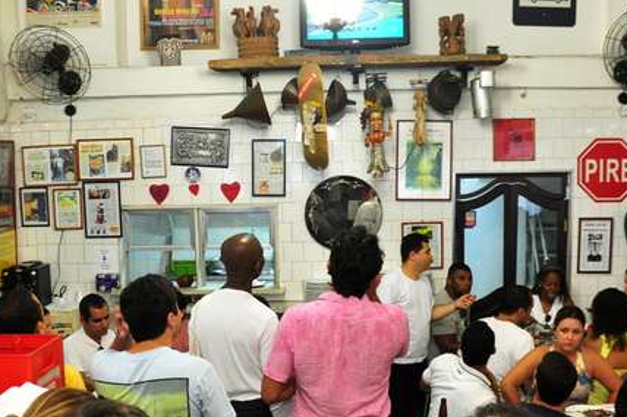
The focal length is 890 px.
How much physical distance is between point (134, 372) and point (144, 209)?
5.08 meters

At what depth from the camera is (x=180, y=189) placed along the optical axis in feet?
27.2

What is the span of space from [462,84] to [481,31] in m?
0.55

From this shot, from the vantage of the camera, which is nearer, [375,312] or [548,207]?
[375,312]

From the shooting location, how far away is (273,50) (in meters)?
8.06

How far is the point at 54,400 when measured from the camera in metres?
2.40

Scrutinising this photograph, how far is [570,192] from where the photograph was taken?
833 centimetres

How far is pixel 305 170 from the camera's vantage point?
8277 mm

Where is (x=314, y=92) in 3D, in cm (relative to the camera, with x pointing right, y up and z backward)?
(0, 98, -765)

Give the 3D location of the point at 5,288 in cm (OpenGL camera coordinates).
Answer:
(-262, -68, -743)

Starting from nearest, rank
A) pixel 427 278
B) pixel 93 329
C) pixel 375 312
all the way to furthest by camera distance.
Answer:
pixel 375 312
pixel 93 329
pixel 427 278

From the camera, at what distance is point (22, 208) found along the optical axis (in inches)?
323

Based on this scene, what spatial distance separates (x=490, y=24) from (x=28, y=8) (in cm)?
422

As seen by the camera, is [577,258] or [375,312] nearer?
[375,312]

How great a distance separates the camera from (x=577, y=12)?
8322mm

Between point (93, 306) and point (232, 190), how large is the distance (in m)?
2.85

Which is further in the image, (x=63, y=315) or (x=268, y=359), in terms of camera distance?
(x=63, y=315)

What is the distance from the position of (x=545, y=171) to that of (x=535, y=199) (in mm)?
272

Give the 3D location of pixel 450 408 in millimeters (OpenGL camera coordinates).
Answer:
(765, -1122, -4938)

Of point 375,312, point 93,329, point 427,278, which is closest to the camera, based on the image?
point 375,312

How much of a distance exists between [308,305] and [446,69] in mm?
4615

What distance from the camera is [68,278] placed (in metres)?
8.27

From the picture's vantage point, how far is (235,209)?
8.33 meters
